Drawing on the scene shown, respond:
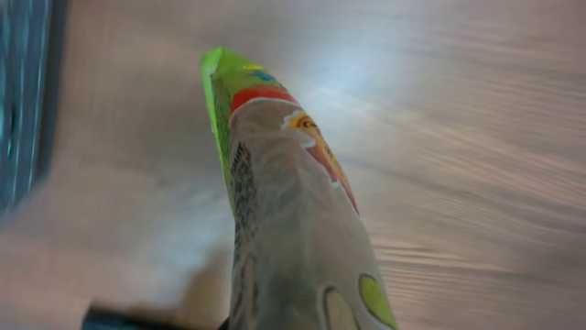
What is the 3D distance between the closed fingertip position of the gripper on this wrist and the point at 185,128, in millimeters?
322

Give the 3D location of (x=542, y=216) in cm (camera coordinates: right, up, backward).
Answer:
(38.8, -7.9, -46.1)

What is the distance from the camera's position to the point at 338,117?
0.40 metres

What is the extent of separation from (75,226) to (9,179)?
0.10 meters

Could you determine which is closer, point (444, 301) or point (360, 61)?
point (360, 61)

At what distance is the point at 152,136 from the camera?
37.1cm

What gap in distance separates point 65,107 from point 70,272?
0.706 ft

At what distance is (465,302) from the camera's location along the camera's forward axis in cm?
47.3

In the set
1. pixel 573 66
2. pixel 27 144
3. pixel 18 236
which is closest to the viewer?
pixel 27 144

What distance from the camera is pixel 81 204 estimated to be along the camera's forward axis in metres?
0.38

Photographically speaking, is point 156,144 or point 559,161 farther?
point 559,161

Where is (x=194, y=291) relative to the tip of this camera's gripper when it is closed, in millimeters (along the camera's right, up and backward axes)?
(-140, -140, -319)

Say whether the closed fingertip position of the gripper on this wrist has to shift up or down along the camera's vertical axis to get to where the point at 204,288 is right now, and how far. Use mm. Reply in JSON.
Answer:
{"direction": "down", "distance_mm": 137}

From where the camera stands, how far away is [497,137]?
1.405ft

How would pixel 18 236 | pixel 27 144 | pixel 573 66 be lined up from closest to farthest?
pixel 27 144, pixel 18 236, pixel 573 66

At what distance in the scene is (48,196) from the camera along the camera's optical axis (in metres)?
0.37

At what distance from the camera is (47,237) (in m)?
0.38

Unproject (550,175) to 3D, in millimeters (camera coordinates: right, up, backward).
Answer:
(391, -14, -450)

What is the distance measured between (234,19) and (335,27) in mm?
126

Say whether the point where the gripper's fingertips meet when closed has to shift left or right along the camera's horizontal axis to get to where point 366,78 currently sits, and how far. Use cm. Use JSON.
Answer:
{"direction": "right", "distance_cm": 9.5}

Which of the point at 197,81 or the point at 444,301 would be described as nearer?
the point at 197,81

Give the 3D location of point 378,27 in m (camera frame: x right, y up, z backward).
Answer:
(0.108, 0.179, -0.382)

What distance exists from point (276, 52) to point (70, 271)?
1.287 ft

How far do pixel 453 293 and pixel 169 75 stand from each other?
521mm

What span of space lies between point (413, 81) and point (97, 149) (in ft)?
1.37

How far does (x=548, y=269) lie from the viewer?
480 mm

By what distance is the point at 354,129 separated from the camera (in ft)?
1.31
